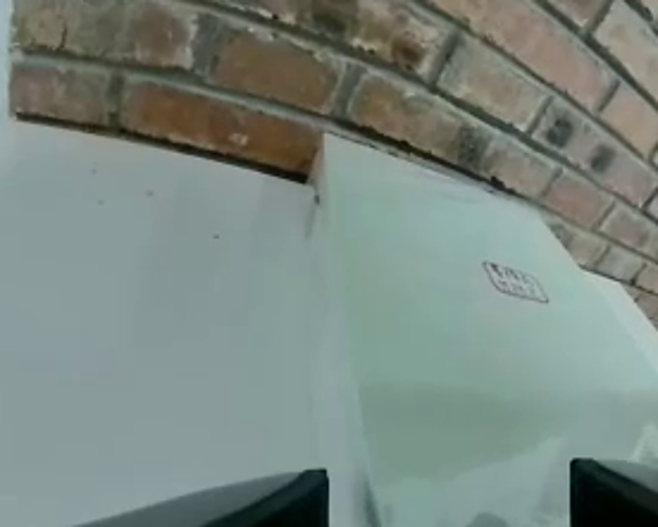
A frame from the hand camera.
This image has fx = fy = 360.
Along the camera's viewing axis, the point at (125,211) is 24 cm out.
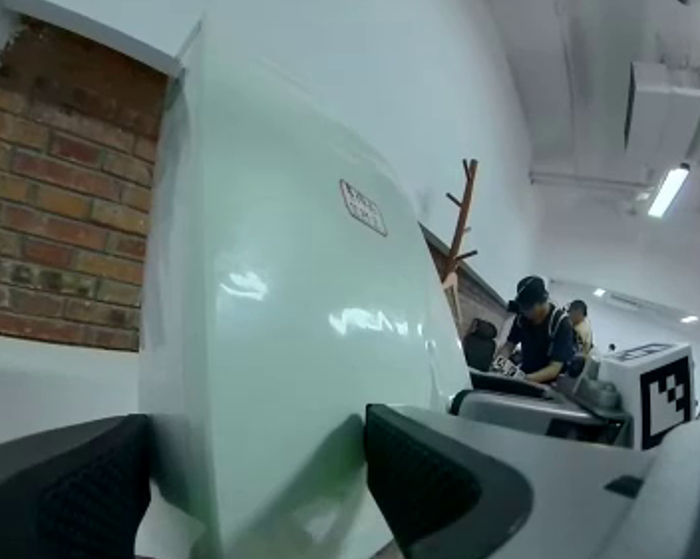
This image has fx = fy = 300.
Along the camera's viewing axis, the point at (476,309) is 279 cm out.
